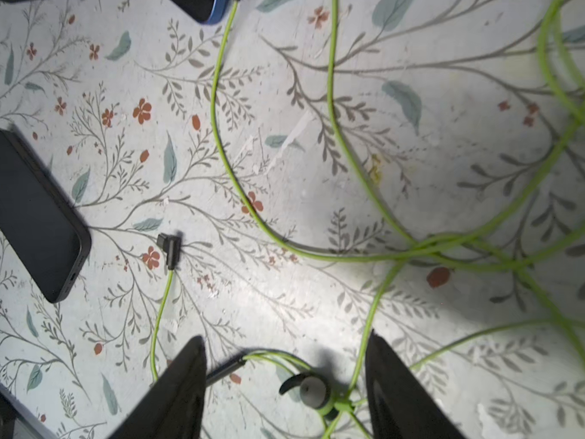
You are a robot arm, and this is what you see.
Measured sideways from the fingers, the position of the black phone at (x=43, y=229) is 202 mm to the left.
The camera sees the black phone at (x=43, y=229) at a depth of 235 mm.
